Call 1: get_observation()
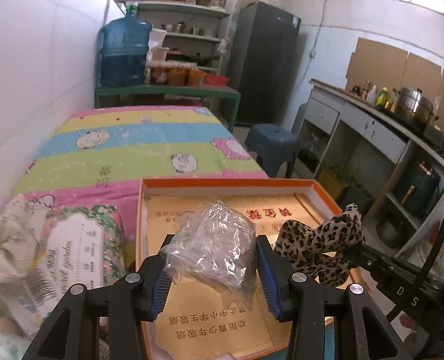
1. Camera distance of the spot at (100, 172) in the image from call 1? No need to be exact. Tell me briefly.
Roughly 299 millimetres from the viewpoint.
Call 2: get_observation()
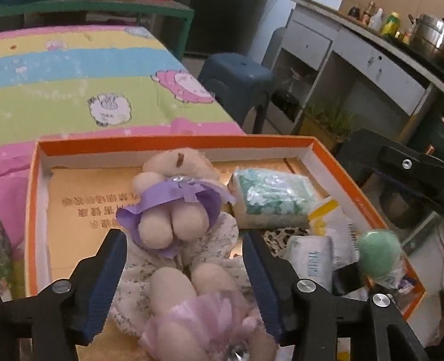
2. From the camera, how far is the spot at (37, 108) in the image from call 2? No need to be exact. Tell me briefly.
Looks like 235 millimetres.
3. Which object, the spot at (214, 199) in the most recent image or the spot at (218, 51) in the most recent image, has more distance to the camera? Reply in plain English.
The spot at (218, 51) in the most recent image, by depth.
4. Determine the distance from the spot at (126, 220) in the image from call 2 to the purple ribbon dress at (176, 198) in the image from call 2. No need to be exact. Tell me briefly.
Estimated: 35 millimetres.
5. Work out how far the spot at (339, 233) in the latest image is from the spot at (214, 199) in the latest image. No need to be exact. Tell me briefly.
92 millimetres or so.
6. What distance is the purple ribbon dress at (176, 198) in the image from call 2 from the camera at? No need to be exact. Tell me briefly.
About 150 millimetres from the camera.
